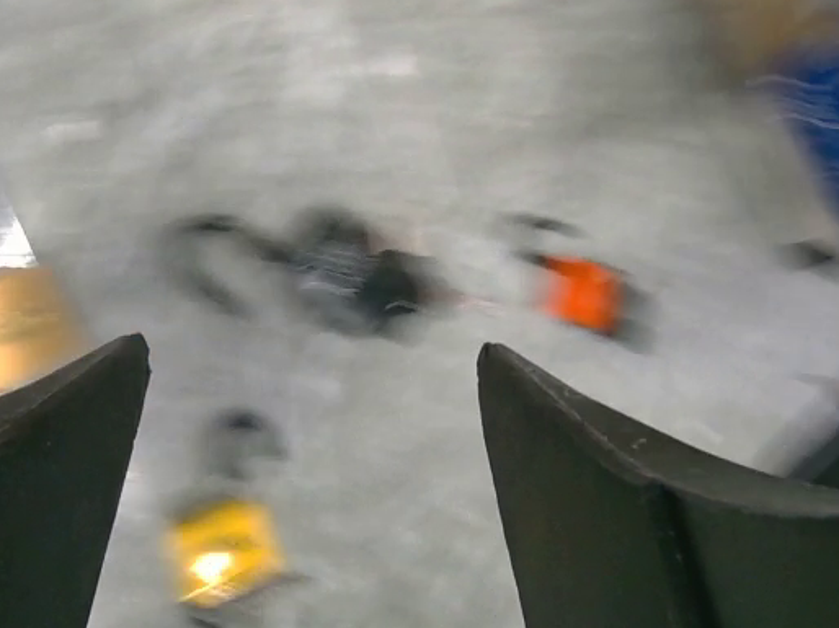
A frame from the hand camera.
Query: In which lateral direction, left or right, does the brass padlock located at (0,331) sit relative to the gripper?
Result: left
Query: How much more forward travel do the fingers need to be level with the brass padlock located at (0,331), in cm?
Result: about 7.9 cm
